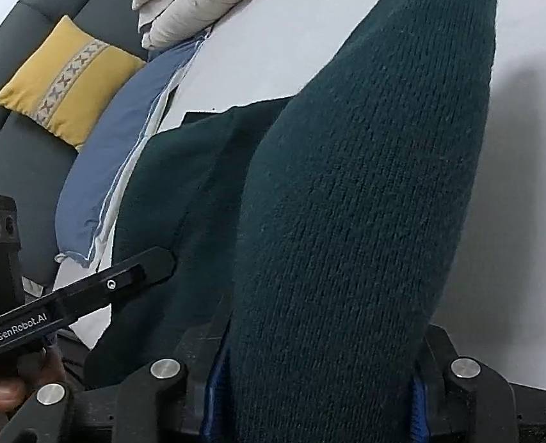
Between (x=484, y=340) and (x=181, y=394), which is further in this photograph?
(x=484, y=340)

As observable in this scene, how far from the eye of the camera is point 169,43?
3.555ft

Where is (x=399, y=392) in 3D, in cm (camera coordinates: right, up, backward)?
(2.6, -3.8, -7.7)

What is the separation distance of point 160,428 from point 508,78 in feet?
0.805

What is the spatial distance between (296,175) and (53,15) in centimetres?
160.6

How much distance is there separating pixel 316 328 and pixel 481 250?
0.134 meters

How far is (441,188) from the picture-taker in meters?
0.081

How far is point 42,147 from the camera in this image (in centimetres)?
113.5

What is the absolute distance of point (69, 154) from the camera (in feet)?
3.796

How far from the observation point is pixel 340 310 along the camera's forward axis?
0.079m

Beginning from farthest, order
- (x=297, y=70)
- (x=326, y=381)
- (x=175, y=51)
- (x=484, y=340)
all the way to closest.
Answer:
(x=175, y=51) → (x=297, y=70) → (x=484, y=340) → (x=326, y=381)

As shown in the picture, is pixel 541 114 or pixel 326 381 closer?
pixel 326 381

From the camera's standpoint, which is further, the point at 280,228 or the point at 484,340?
the point at 484,340

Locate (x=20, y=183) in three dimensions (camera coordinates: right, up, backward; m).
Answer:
(-0.839, 0.109, -1.113)

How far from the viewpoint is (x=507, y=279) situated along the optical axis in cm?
15.9

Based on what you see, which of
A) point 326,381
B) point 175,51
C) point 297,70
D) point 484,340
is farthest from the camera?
point 175,51

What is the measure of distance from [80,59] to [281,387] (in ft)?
4.404

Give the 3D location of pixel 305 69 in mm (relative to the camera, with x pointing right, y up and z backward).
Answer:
(35, 170, -422)

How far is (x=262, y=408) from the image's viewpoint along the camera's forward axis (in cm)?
8.1

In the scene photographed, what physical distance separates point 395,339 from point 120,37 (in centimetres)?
152.0

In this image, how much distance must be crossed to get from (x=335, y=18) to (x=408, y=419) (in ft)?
1.476

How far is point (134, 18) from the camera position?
132.4cm

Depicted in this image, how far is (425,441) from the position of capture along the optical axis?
0.212ft
